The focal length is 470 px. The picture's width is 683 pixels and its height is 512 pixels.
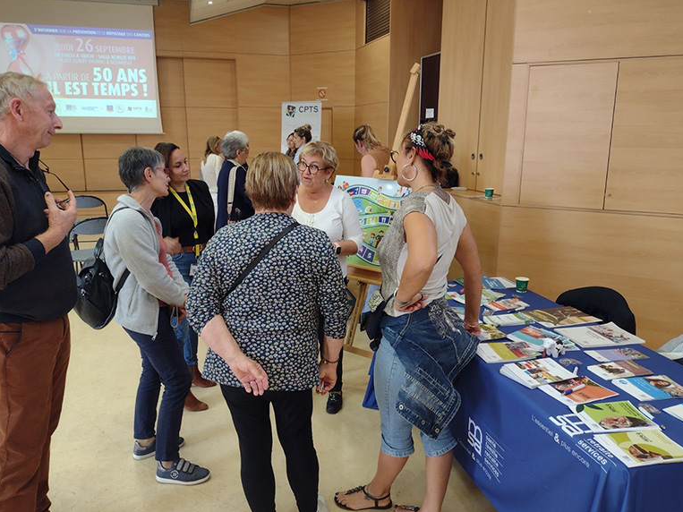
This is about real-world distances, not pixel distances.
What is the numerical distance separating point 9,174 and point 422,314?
154cm

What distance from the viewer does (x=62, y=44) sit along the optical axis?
7.68 meters

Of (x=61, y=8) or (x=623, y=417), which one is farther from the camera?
(x=61, y=8)

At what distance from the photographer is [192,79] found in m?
8.53

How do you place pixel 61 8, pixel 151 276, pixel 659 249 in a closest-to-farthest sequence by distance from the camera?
pixel 151 276, pixel 659 249, pixel 61 8

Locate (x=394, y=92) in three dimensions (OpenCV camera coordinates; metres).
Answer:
(0.71, -2.21, 6.32)

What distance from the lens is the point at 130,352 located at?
3852 millimetres

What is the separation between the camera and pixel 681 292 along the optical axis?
3.42 m

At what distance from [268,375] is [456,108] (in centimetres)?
402

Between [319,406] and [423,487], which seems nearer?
[423,487]

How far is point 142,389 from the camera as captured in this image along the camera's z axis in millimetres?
2431

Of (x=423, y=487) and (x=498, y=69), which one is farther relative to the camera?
(x=498, y=69)

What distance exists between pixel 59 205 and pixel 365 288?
6.82ft

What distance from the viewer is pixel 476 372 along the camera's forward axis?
6.44 ft

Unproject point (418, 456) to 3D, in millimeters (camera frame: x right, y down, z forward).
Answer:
(419, 1093, 2555)

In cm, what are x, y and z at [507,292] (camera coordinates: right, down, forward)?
(99, 21, 278)

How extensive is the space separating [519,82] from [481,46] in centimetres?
96

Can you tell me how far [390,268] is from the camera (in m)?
1.92

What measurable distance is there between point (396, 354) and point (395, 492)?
33.3 inches

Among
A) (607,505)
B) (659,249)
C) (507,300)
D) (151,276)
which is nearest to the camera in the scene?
(607,505)

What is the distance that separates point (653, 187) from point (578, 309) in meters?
1.49

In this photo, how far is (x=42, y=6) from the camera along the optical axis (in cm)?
746

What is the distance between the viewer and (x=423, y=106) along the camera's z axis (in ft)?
19.8
